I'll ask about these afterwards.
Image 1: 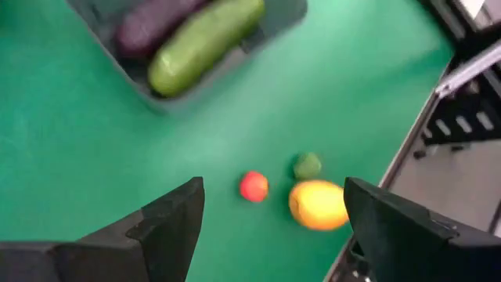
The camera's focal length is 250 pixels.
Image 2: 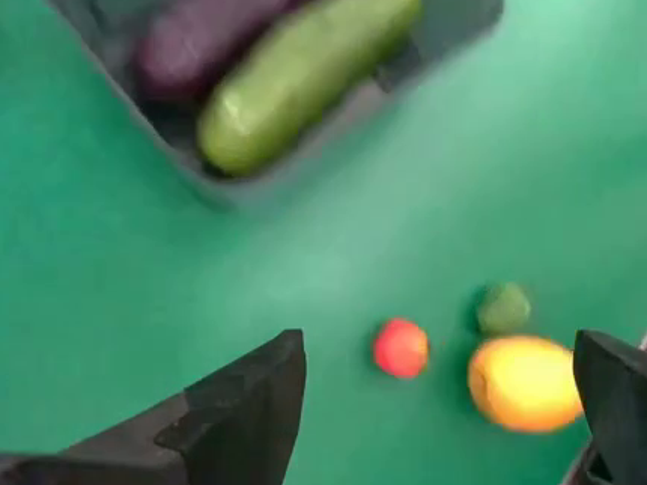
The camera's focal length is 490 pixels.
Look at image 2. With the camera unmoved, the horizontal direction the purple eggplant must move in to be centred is right.
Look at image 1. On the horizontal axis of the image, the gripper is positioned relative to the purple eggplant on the right.
